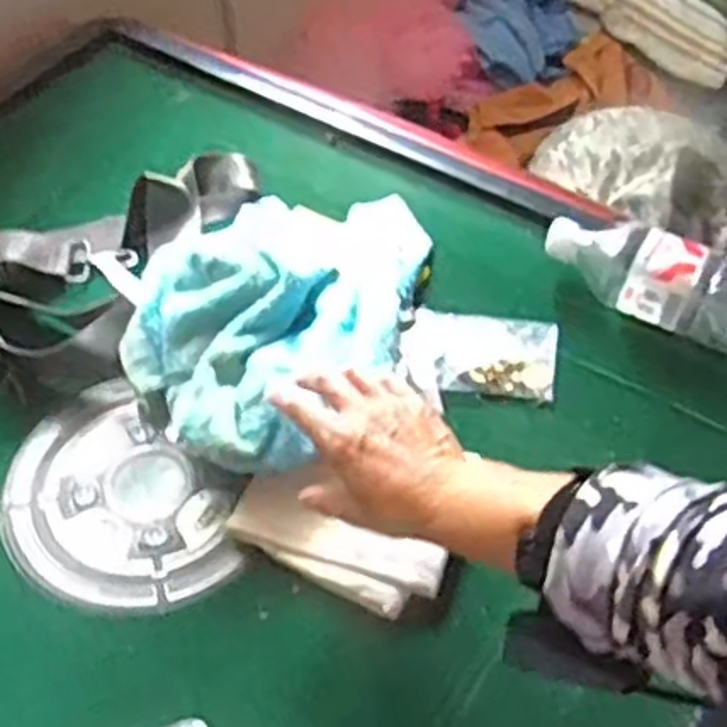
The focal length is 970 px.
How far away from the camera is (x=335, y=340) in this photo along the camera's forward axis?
690 mm

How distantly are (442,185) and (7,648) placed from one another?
20.32 inches

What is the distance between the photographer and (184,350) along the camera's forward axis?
2.285ft

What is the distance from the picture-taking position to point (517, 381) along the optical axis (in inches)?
28.74

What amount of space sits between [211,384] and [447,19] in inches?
40.21

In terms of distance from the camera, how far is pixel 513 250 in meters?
0.827

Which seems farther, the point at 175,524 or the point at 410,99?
the point at 410,99

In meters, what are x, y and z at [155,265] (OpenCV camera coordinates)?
(-0.160, -0.075, 0.760)

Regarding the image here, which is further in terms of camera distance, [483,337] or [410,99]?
[410,99]

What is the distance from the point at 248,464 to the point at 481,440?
0.177 metres

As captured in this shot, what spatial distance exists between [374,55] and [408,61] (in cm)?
5.2

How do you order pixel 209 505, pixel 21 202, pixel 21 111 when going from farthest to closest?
pixel 21 111 > pixel 21 202 > pixel 209 505

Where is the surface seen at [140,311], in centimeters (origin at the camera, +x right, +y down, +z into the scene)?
(-16.3, -3.8, 72.1)

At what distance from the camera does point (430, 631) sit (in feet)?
2.015

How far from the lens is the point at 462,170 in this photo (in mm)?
893

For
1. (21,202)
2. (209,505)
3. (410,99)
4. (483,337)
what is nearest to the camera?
(209,505)

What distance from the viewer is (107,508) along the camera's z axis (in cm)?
67.7

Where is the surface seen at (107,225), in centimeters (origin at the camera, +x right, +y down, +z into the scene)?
(-21.9, -11.9, 84.9)

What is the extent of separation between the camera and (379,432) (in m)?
0.544

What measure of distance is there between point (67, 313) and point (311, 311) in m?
0.196

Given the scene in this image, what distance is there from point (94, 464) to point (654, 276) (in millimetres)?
438

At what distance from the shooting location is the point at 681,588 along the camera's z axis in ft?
1.286

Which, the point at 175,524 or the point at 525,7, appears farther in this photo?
the point at 525,7
